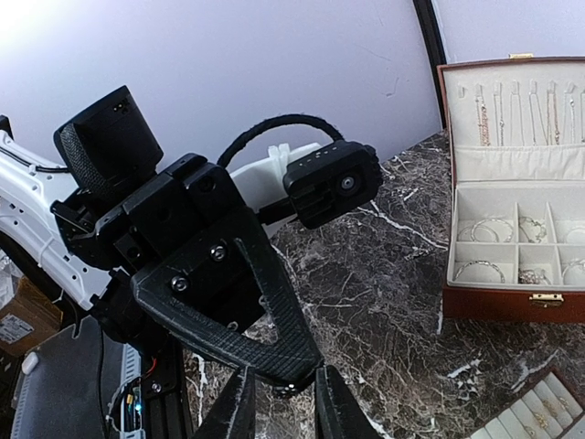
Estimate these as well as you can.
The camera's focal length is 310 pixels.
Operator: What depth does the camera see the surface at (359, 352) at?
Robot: 33.8 cm
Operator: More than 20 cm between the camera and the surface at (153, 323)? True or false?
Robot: True
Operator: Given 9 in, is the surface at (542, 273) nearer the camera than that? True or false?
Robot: False
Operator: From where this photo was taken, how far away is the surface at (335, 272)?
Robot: 45.2 cm
